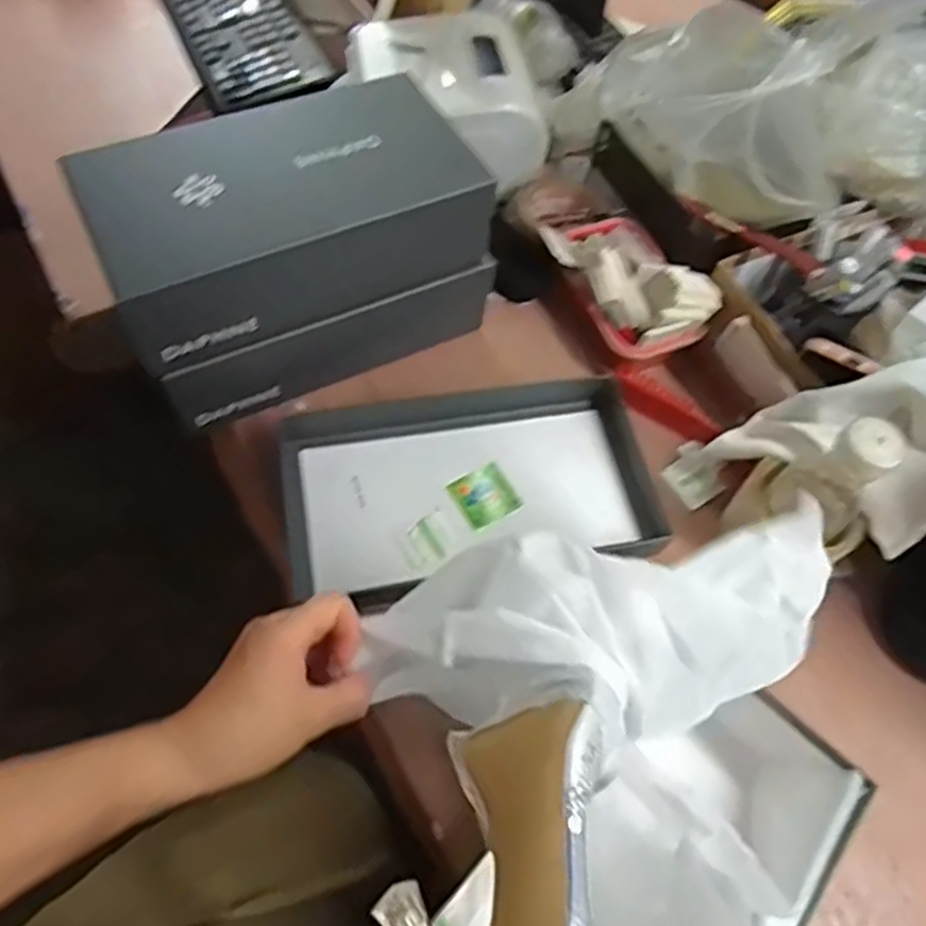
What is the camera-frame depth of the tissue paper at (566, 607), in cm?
46.2
